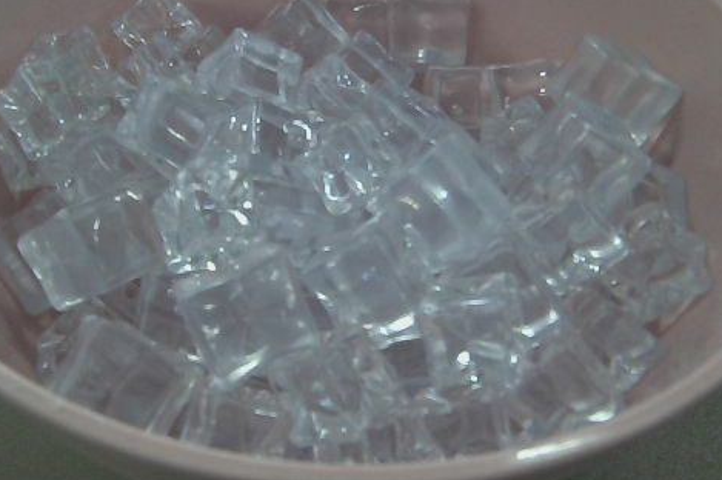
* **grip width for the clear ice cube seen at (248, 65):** 3 cm
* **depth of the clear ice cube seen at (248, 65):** 20 cm
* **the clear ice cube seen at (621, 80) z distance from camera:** 19 cm
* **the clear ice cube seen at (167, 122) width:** 2 cm
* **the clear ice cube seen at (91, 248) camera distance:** 16 cm
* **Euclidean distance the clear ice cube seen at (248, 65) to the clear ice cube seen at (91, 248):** 7 cm
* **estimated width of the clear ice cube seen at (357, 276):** 3 cm
